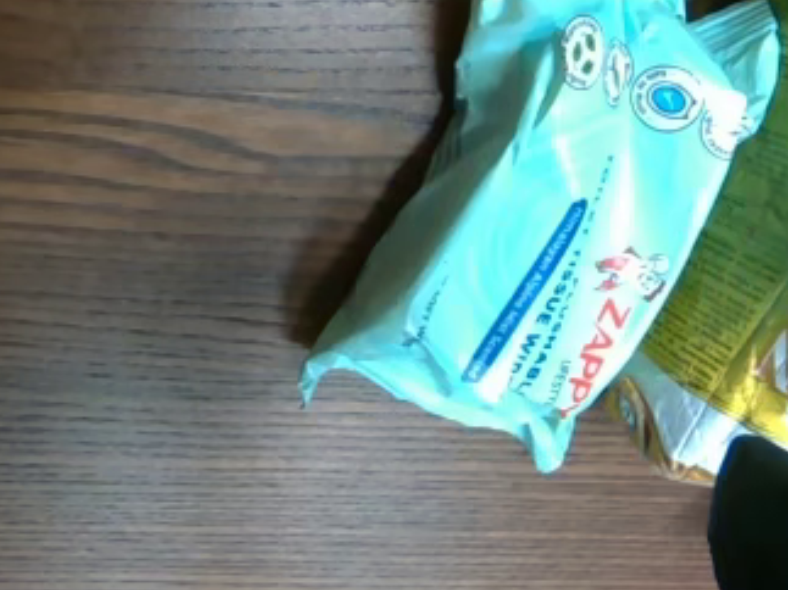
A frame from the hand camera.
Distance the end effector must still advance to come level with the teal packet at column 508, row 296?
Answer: The teal packet at column 508, row 296: 77 mm.
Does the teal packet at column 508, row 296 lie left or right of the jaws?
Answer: Right, as far as I can tell.
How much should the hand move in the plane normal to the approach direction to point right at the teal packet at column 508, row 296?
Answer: It's 51 mm to the right and 24 mm down in the gripper's frame.
